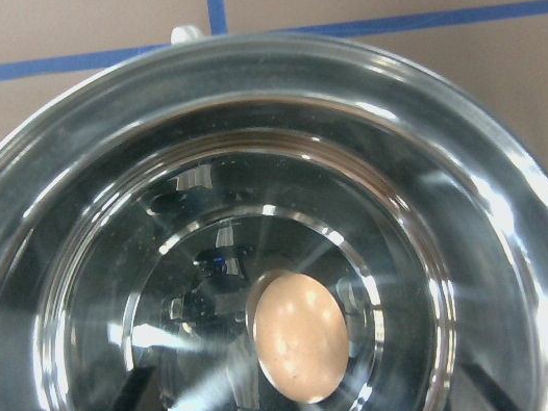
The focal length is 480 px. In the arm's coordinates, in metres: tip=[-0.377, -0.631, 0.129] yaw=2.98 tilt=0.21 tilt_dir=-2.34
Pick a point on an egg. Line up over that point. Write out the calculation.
Egg: pixel (300, 336)
Where the gripper would land: (274, 333)
Error right in the image: about 0.012 m
Error up in the image: about -0.002 m
Image right, in the arm's axes = (cos(yaw), sin(yaw)) = (cos(2.98), sin(2.98)) = (-0.987, 0.161)
Image up, in the arm's axes = (-sin(yaw), cos(yaw)) = (-0.161, -0.987)
Move = error right * image right + error up * image up = 0.012 * (-0.987, 0.161) + (-0.002) * (-0.161, -0.987) = (-0.012, 0.004) m
Goal = tip + move = (-0.377, -0.631) + (-0.012, 0.004) = (-0.389, -0.627) m
Distance to move = sqrt((-0.012)^2 + 0.004^2) = 0.013 m
Lined up to begin with (within 0.02 m)? 0.013 < 0.02, so yes
